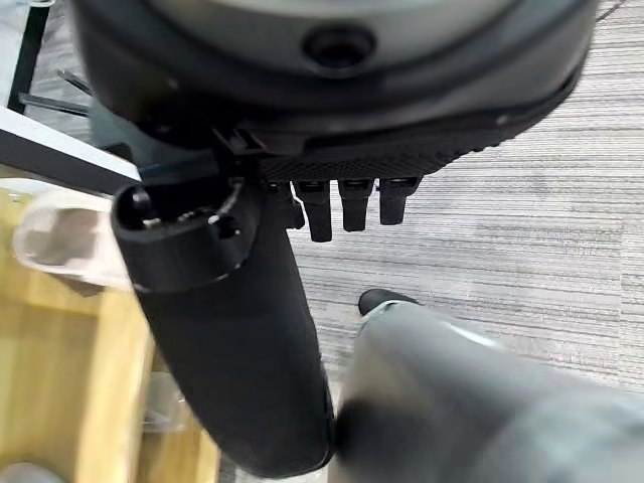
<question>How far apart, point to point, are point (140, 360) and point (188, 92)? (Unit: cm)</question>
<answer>About 37.1 centimeters.</answer>
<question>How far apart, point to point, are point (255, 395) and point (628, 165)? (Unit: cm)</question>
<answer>About 64.2 centimeters.</answer>
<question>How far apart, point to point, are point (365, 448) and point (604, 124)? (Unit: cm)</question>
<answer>About 63.5 centimeters.</answer>
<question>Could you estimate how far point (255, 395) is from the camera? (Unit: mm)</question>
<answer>About 73 millimeters.</answer>
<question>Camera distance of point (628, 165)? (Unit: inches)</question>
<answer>About 18.1 inches.</answer>
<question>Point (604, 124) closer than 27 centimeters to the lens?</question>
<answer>No.</answer>
